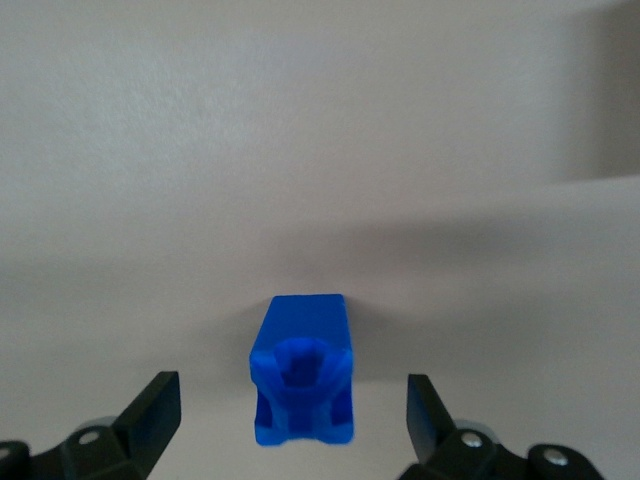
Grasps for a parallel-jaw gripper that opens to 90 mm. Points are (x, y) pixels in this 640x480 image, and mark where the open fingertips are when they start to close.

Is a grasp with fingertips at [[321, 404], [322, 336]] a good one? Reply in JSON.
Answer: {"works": false, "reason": "too_narrow"}

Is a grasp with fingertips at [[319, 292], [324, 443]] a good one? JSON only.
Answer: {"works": true}

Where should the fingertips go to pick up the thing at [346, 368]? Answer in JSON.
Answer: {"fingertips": [[236, 374], [373, 371]]}

